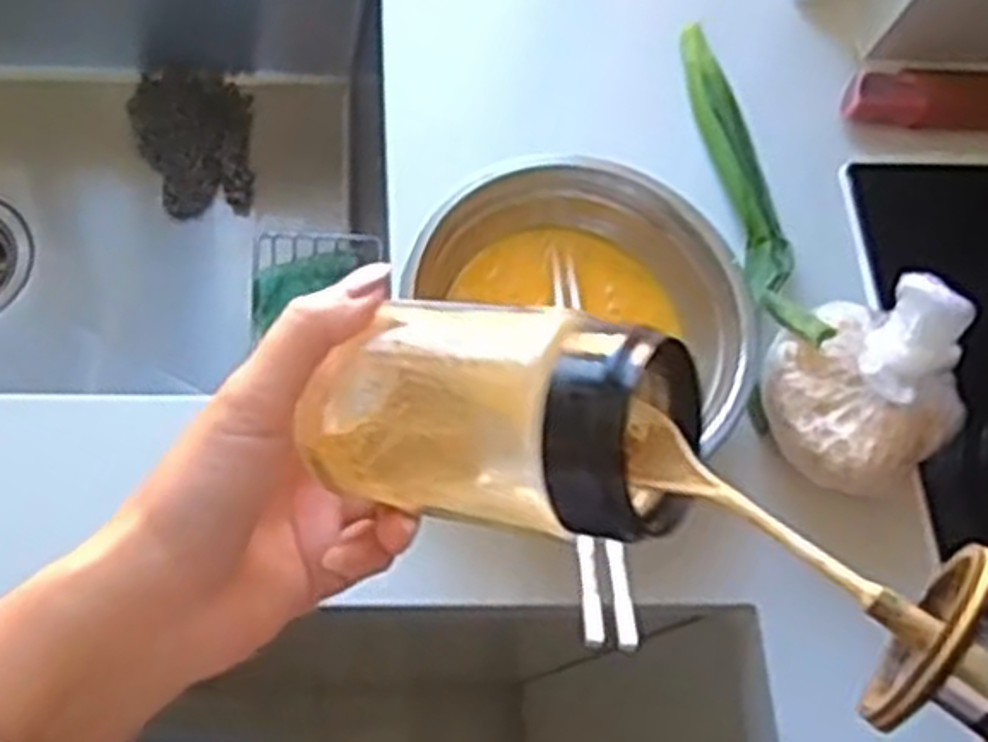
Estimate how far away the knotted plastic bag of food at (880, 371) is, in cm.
56.2
